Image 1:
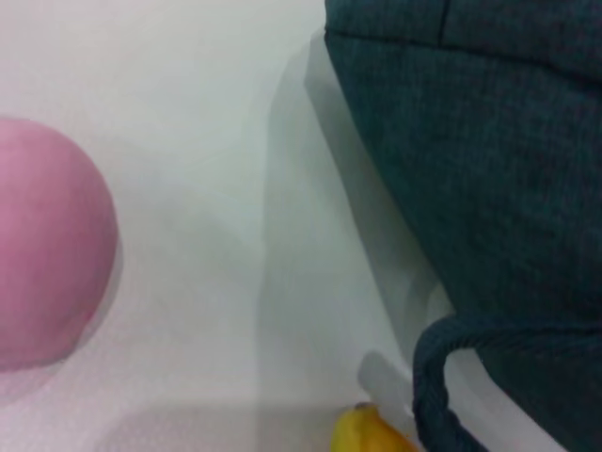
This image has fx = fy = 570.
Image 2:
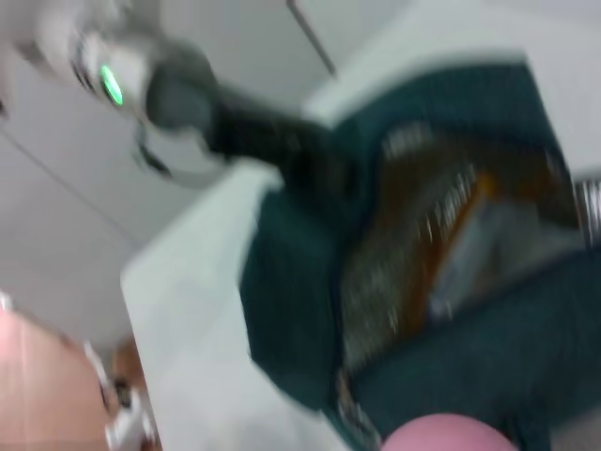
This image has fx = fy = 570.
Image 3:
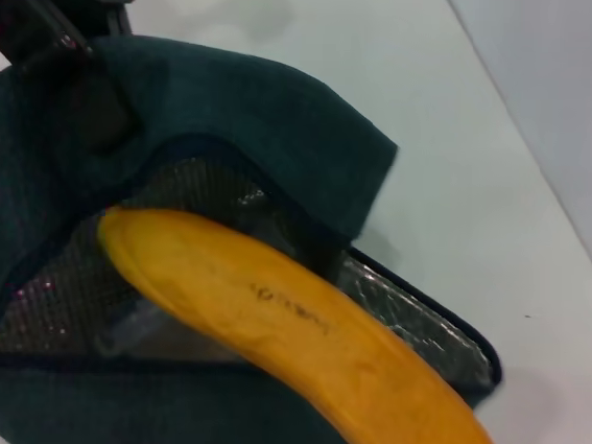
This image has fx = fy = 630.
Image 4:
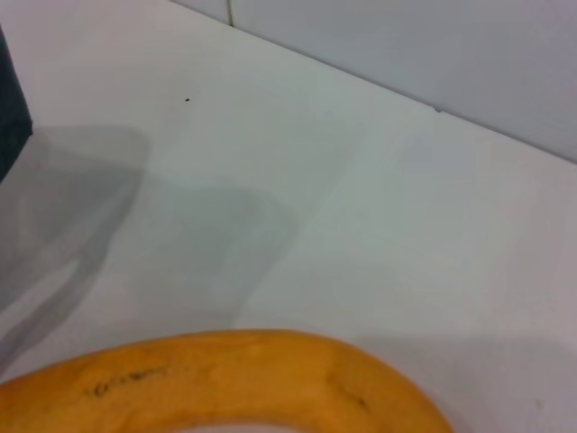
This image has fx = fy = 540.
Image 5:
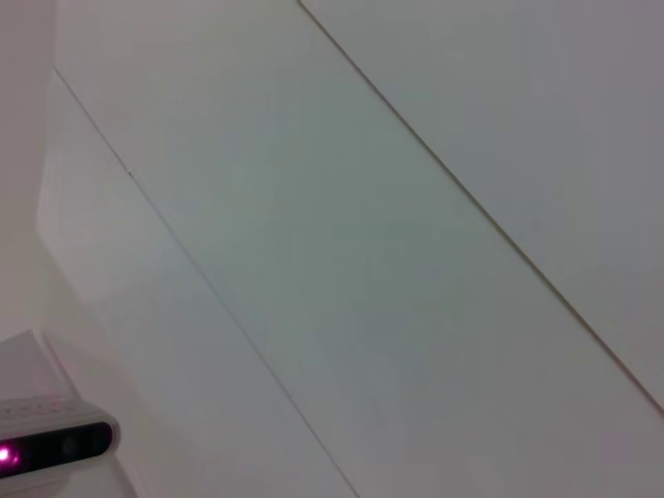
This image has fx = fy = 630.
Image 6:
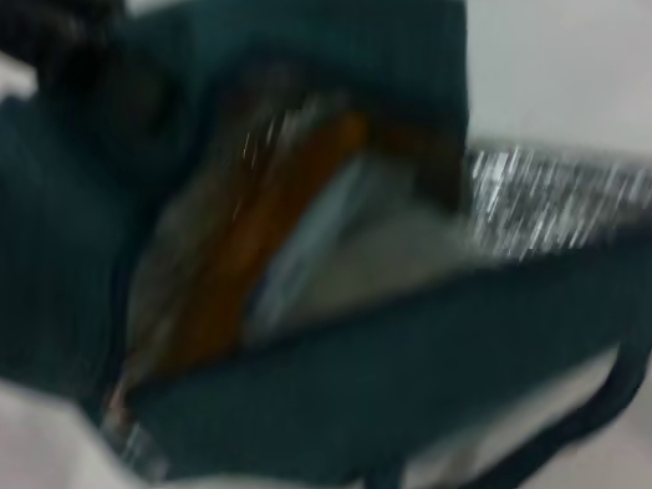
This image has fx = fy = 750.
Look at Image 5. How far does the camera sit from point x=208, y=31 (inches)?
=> 23.8 in
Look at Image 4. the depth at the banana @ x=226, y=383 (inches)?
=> 7.7 in
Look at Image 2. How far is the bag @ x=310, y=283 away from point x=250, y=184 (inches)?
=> 17.7 in
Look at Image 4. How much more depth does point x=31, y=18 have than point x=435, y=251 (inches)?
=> 4.2 in
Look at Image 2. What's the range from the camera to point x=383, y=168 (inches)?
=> 12.5 in
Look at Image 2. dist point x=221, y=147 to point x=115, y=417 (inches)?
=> 58.7 in
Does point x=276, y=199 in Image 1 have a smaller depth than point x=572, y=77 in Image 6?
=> yes
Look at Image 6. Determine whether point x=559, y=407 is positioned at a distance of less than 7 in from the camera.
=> no
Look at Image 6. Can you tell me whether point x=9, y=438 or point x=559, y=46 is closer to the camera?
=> point x=9, y=438
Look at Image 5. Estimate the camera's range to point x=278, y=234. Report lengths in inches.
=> 25.0 in
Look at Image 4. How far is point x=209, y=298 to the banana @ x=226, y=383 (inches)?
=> 2.1 in
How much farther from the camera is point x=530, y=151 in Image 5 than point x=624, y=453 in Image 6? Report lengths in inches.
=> 2.4 in
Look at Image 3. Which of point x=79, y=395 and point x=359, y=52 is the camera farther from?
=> point x=359, y=52
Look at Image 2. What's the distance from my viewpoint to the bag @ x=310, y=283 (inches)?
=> 12.8 in
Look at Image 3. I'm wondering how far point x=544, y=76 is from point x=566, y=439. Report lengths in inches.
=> 10.0 in
